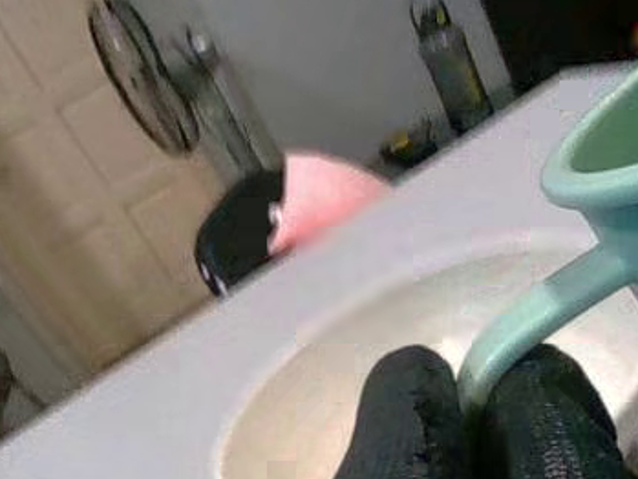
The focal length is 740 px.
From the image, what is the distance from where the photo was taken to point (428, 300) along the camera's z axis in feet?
1.05

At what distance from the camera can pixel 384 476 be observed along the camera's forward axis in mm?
66

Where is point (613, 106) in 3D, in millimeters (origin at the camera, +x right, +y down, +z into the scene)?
(46, -21, 114)

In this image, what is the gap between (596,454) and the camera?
67 millimetres

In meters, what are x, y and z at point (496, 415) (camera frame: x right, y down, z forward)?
(0.020, 0.020, 0.079)

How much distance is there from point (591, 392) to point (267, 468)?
8.63 inches

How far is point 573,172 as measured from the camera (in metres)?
0.09

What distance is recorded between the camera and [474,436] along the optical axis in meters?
0.08

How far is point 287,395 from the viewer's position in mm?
310

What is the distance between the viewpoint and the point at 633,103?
0.12m

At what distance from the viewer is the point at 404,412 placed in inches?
2.96

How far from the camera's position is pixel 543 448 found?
68 millimetres

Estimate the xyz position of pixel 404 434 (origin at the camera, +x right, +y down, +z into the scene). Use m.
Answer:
(0.008, 0.019, 0.071)
